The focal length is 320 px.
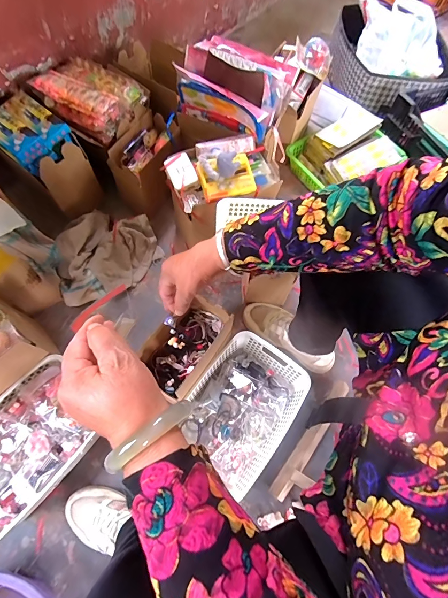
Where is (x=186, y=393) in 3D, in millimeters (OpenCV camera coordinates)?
(-77, 197, 665)

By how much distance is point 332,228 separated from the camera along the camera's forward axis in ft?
1.07

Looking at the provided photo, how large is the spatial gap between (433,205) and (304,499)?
0.34 metres

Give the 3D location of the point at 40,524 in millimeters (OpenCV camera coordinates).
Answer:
(-360, 443, 628)

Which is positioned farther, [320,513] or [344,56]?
[344,56]

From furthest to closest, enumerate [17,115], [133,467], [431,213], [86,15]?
[86,15] > [17,115] > [431,213] > [133,467]

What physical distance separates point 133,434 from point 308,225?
0.836 feet

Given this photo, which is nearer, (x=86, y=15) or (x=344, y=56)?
(x=86, y=15)

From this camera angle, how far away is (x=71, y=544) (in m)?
0.61

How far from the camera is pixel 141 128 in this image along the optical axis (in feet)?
2.86

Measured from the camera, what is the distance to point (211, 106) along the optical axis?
29.48 inches

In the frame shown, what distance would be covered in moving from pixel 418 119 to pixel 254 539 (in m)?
1.16

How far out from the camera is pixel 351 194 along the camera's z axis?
0.31m

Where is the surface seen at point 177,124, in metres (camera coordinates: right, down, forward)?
(-0.124, -0.468, 0.856)

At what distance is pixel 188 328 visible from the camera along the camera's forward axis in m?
0.71

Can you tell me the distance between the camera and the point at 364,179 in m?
0.32

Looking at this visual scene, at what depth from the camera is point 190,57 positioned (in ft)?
2.46

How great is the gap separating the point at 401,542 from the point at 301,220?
10.77 inches

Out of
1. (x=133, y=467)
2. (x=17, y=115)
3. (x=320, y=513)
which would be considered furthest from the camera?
(x=17, y=115)

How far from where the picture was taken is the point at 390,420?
245 mm

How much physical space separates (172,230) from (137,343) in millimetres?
376

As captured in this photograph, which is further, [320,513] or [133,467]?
[320,513]

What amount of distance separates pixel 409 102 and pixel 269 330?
81.4cm
